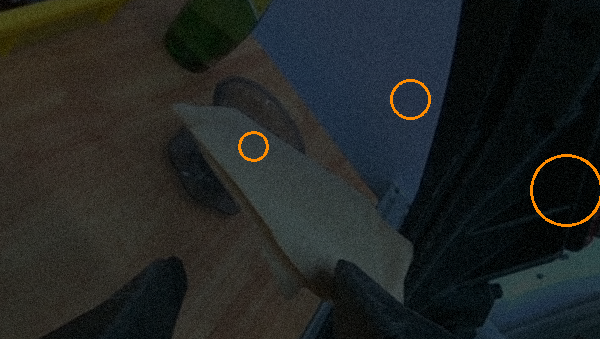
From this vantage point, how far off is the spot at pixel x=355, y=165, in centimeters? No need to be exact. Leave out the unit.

83

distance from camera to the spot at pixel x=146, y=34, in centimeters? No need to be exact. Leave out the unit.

56

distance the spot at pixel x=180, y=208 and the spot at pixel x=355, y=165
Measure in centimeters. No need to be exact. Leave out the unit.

41

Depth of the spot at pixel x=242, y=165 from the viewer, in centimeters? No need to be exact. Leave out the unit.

16

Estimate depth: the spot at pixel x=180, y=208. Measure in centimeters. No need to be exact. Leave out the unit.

47

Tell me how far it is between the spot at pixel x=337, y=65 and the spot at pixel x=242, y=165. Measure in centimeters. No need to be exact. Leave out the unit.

64

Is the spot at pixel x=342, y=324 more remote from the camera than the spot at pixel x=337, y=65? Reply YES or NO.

NO.

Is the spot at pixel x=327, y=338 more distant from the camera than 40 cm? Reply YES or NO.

YES.

